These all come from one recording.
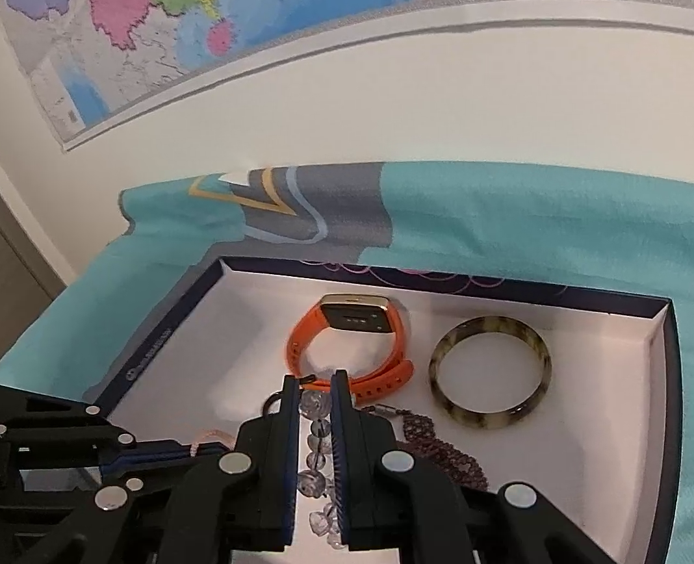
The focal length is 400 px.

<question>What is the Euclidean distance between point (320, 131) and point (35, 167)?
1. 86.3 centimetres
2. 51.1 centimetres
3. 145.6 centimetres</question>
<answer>1.</answer>
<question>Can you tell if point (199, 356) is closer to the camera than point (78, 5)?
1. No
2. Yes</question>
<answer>2.</answer>
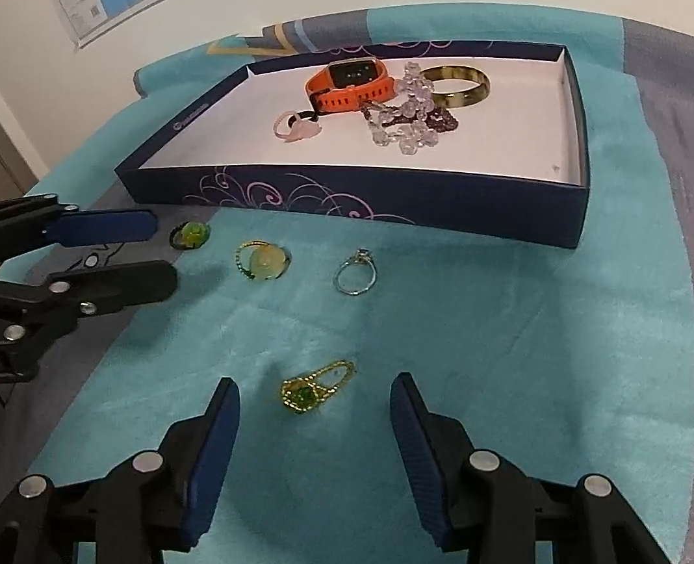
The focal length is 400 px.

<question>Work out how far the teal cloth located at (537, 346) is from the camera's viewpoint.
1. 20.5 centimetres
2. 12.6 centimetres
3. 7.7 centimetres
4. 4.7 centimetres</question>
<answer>2.</answer>
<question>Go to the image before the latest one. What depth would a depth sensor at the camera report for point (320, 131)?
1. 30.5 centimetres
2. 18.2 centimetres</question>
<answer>1.</answer>
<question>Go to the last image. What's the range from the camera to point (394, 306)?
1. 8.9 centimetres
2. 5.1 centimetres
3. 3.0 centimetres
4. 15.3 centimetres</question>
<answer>4.</answer>
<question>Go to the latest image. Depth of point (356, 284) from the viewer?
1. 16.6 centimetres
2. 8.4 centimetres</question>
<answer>1.</answer>
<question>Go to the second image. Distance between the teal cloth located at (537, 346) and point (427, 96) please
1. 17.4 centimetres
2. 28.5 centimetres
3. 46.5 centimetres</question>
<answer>1.</answer>
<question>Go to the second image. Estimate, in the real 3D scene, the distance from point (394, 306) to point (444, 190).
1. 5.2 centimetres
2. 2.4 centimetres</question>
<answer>1.</answer>
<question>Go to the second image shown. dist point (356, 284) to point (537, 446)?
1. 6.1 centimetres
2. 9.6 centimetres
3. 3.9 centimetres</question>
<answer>2.</answer>
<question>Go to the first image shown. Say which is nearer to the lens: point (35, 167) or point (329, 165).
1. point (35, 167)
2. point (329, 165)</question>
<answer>2.</answer>
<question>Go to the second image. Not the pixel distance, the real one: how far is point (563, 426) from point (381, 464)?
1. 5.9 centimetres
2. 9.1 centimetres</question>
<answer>1.</answer>
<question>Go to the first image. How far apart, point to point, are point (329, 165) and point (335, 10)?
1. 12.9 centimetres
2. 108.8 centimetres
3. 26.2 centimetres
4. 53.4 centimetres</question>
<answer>1.</answer>
